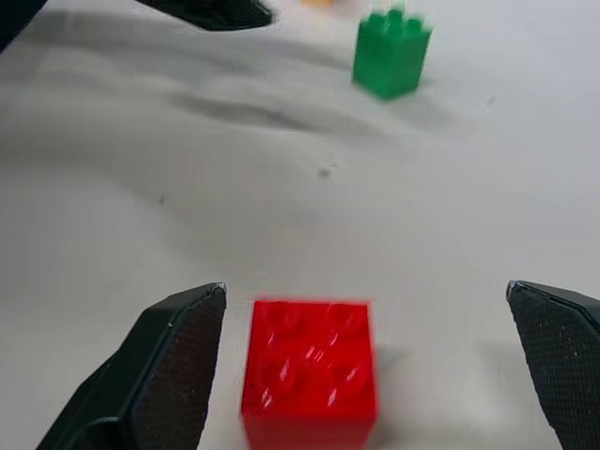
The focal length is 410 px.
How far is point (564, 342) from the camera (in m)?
0.080
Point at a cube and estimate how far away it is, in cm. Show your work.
Location: (310, 359)
Edge pixels: (244, 380), (377, 380)
Apparent span = 377 - 244 = 133 px
Real span ~ 3.2 cm
Depth = focal length * real span / apparent span = 410 * 3.2 / 133 = 9.9 cm
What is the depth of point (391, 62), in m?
0.232
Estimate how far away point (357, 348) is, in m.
0.104
